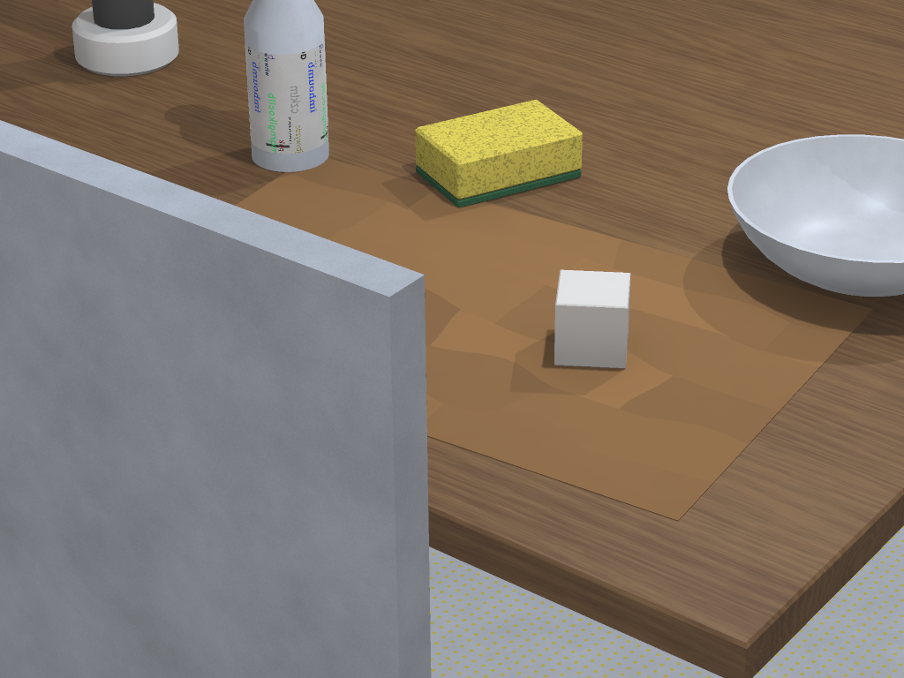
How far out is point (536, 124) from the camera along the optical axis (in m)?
1.631

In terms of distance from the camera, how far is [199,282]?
2.734 ft

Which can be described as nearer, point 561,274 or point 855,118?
point 561,274

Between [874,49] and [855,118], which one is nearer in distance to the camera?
[855,118]

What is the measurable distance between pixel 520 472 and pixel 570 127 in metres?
0.400

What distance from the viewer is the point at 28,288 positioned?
2.961 feet

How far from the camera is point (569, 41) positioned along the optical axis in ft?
6.102

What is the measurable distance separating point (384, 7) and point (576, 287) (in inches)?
23.65

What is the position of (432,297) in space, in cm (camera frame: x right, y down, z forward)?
(-1.3, -2.8, 148.4)

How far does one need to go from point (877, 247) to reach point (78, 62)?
688 millimetres

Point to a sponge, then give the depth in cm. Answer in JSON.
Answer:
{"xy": [498, 153], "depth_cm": 159.1}

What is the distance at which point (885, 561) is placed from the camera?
9.075 ft

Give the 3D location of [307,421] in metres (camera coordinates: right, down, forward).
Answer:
(-0.054, 0.031, 0.828)

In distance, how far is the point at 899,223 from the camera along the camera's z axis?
1.553 meters

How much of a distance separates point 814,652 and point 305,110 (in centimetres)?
124.3

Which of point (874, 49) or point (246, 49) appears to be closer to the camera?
point (246, 49)

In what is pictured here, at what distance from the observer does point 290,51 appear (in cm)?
160.0

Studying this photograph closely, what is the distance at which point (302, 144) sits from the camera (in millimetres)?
1640
